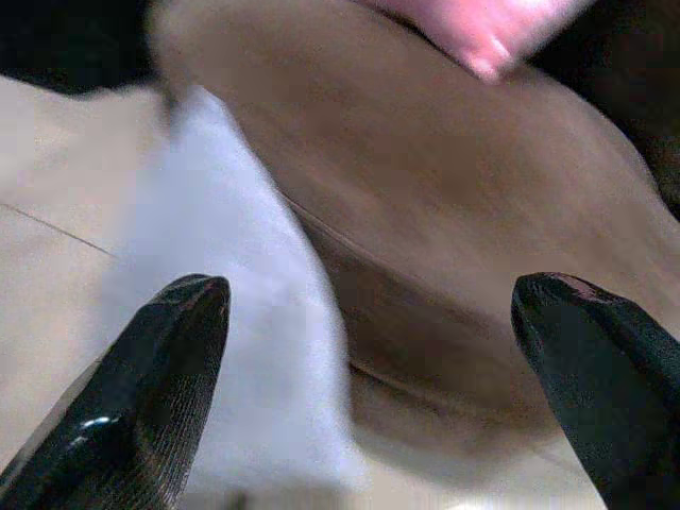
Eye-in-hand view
<question>The surface at (x=480, y=172): more than 9 inches from the lens or not? Write 1 for yes and 0 for no.</question>
<answer>1</answer>
<question>The surface at (x=373, y=335): more than 30 inches from the lens or not? Write 1 for yes and 0 for no.</question>
<answer>0</answer>
<question>The surface at (x=298, y=197): more than 30 inches from the lens or not? Write 1 for yes and 0 for no.</question>
<answer>0</answer>
<question>The surface at (x=513, y=208): more than 6 inches from the lens or not? Write 1 for yes and 0 for no.</question>
<answer>1</answer>
<question>The surface at (x=500, y=175): more than 6.9 inches from the lens or not? Write 1 for yes and 0 for no.</question>
<answer>1</answer>
